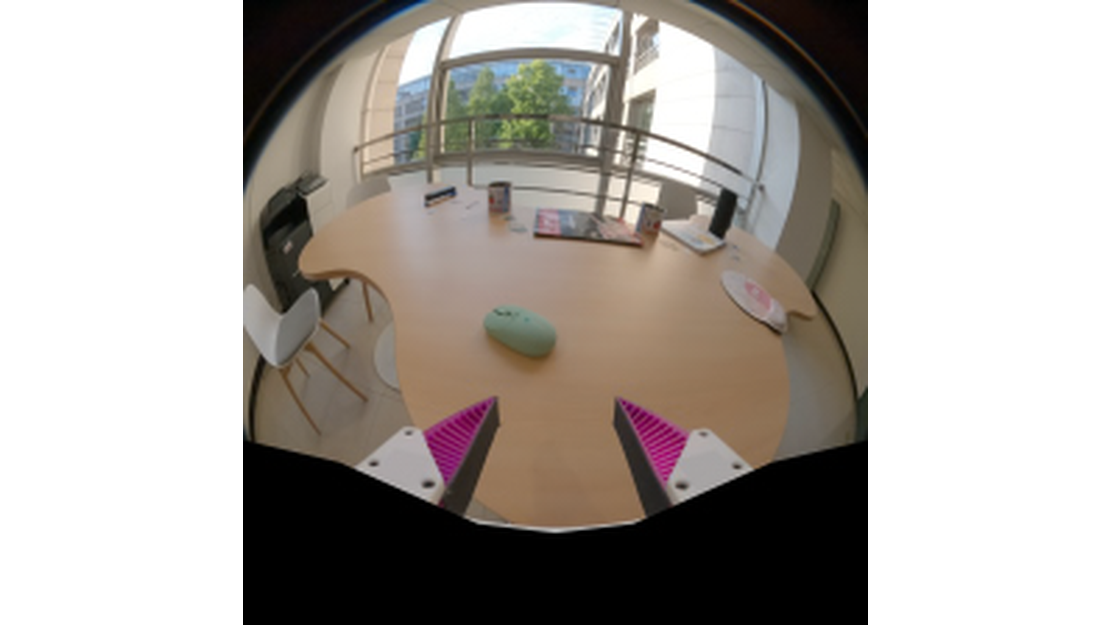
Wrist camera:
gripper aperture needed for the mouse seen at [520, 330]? 5.4 cm
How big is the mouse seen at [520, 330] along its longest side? 10.1 cm
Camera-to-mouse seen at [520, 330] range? 30.0 cm
